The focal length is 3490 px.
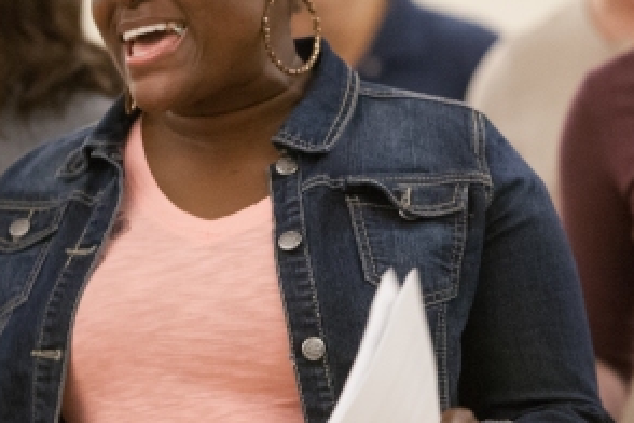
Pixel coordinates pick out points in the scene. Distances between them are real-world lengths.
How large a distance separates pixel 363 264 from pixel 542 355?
7.3 inches

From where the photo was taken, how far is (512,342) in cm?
326

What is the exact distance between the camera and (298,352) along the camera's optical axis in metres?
3.17

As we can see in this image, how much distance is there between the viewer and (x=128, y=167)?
11.6ft

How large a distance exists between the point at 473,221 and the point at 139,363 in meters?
0.34

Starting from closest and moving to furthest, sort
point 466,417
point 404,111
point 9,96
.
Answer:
point 466,417 < point 404,111 < point 9,96

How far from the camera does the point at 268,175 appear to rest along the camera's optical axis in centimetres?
335

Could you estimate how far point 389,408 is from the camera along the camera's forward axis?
8.66ft

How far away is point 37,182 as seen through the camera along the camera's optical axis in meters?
3.65

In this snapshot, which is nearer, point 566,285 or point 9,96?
point 566,285

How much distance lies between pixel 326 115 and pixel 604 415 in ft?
1.33

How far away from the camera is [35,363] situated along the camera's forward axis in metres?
3.38

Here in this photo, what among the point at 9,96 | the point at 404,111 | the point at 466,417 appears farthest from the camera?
the point at 9,96

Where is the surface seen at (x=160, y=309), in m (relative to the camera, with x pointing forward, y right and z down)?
(3.26, -0.15, 0.09)

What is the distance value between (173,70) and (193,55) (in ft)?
0.08

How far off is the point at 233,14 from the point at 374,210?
0.23 m

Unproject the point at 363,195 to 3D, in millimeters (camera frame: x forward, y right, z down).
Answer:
(3324, 44, -15)

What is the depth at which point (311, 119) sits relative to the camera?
3392 mm

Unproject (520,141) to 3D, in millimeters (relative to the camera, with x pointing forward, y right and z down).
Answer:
(6023, 351, -121)

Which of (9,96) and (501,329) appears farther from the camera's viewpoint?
(9,96)

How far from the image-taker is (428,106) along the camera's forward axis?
343 centimetres

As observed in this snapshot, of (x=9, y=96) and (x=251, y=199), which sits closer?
(x=251, y=199)

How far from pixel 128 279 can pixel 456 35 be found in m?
4.10
